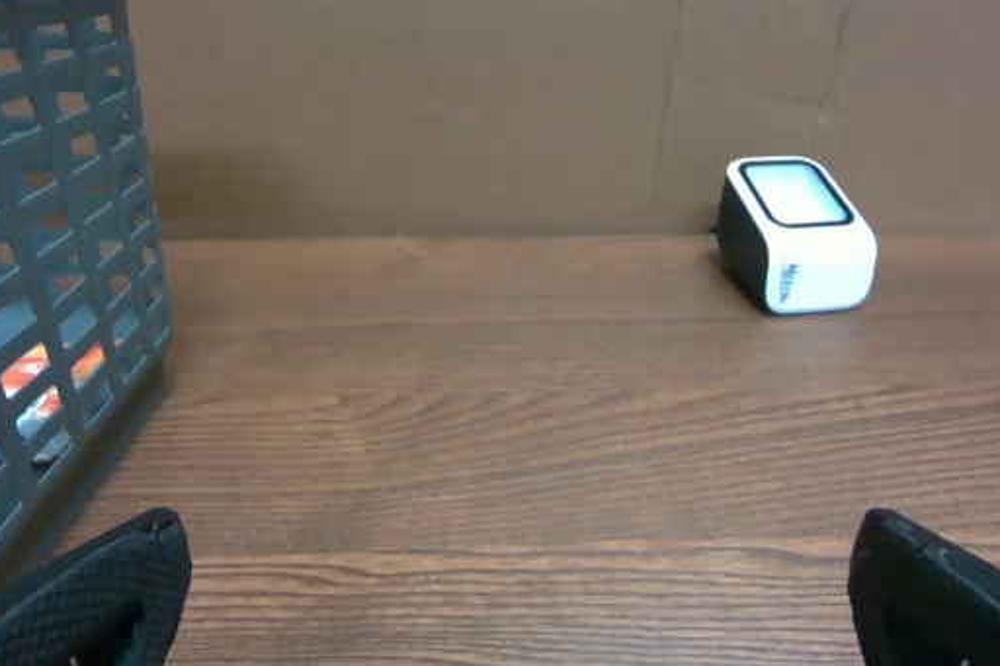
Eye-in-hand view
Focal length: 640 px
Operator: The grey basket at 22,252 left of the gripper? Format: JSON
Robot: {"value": true}
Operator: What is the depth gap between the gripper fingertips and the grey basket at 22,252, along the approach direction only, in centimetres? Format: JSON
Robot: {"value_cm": 15.2}
